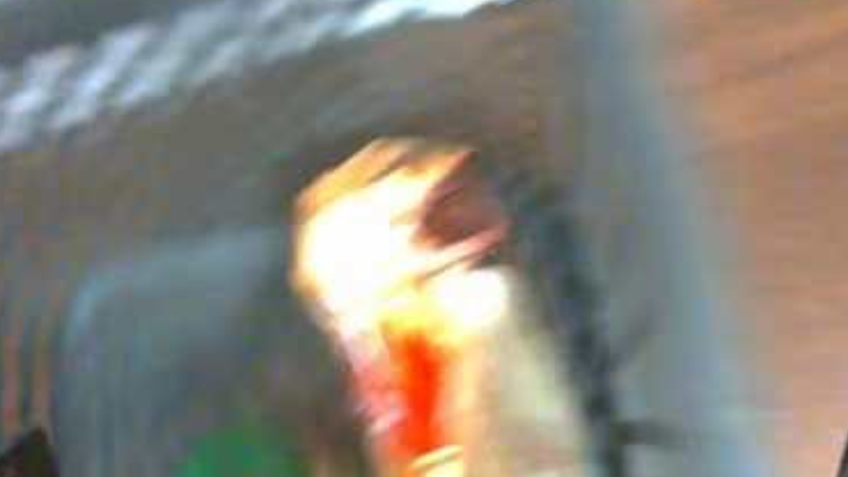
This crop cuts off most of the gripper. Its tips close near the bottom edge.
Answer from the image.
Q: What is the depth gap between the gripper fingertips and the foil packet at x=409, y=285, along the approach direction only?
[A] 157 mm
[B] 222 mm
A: B
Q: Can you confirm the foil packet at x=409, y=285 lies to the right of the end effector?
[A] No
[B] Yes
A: A
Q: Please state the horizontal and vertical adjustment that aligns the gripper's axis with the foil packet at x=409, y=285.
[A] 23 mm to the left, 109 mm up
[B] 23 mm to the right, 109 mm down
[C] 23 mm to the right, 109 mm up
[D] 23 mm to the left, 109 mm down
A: D
